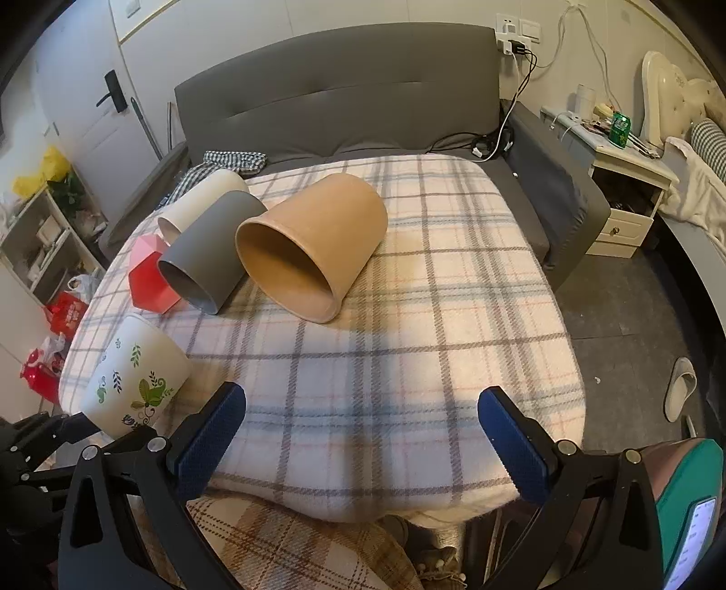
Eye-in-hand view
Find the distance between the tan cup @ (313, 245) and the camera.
Estimated at 0.149 m.
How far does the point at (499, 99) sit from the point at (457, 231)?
About 0.774 m.
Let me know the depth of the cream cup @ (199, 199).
I'd estimate 0.244 m.
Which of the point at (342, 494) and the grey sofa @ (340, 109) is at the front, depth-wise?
The point at (342, 494), by the look of it.
